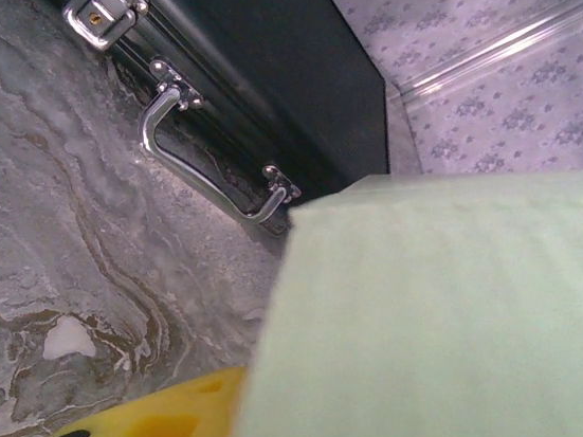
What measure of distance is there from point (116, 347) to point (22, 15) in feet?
0.55

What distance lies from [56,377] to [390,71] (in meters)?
0.74

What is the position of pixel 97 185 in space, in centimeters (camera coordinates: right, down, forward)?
(-9.7, -1.6, 20.9)

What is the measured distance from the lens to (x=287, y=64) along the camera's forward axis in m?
0.27

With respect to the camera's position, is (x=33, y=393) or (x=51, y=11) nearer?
(x=33, y=393)

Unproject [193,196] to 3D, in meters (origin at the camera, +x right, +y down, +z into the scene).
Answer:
(-0.061, -0.014, 0.259)

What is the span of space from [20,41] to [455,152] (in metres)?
0.72

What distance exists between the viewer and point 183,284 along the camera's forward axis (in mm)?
232

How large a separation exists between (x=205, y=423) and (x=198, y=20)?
203 mm

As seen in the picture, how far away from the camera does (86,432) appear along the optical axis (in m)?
0.06

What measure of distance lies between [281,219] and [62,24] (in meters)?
0.19

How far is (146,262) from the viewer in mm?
217

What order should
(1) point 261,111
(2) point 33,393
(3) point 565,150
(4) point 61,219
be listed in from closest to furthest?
1. (2) point 33,393
2. (4) point 61,219
3. (1) point 261,111
4. (3) point 565,150

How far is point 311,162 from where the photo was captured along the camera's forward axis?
0.28 meters

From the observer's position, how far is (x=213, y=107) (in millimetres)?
249

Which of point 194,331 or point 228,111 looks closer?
point 194,331

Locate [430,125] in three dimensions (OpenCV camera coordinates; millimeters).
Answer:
(269, -180, 808)

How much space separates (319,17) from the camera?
0.35m

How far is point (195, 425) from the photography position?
0.217 feet

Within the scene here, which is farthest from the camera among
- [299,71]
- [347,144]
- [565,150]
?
[565,150]

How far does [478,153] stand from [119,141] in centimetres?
67.6

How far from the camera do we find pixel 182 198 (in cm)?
25.2

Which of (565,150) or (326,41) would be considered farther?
(565,150)
